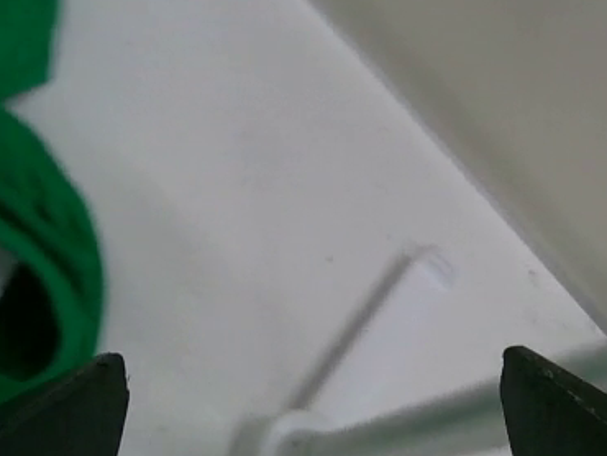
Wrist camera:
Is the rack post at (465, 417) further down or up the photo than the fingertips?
down
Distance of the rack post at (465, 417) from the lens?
221mm
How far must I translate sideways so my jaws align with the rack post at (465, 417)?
49mm to the right
